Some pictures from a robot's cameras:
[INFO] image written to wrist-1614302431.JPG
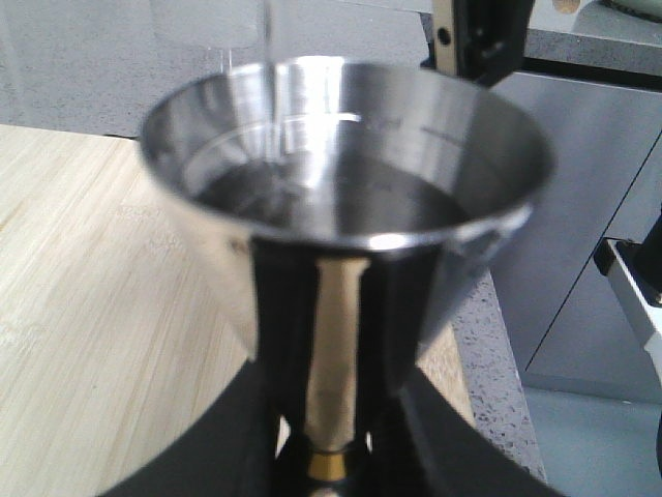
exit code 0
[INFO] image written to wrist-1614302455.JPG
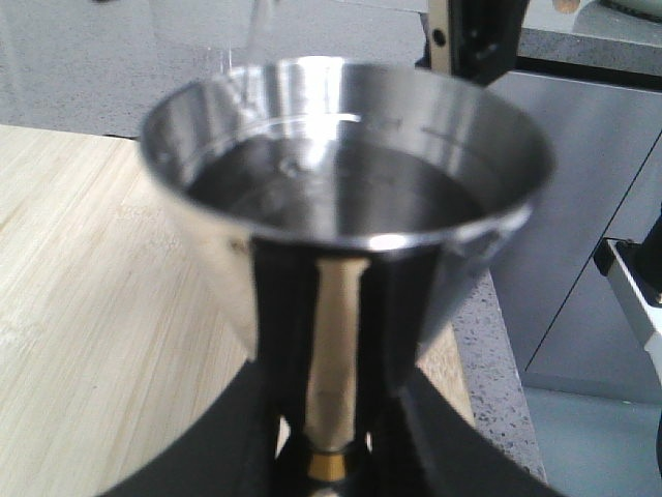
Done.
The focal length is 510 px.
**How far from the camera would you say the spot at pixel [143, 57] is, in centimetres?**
Roughly 45.7 cm from the viewpoint.

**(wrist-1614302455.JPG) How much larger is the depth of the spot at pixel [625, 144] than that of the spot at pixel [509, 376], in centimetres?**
Looks like 54.9 cm.

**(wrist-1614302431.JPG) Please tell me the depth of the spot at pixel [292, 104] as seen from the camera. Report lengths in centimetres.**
That's 9.9 cm.

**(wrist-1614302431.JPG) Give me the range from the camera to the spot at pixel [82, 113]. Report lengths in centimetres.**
I'd say 36.6 cm.

